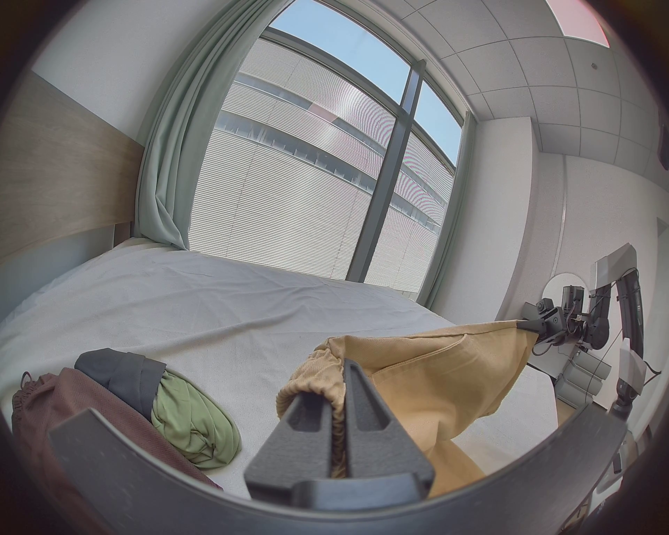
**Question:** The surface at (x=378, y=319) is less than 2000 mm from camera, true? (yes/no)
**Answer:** Yes

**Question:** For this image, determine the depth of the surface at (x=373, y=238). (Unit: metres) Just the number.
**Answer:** 1.456

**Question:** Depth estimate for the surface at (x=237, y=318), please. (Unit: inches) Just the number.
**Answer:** 17.6

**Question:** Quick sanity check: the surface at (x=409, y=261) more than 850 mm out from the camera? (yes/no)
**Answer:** Yes

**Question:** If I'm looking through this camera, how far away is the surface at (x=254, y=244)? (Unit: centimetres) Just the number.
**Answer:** 108.9

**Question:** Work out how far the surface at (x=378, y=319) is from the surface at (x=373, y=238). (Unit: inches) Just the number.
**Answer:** 32.6

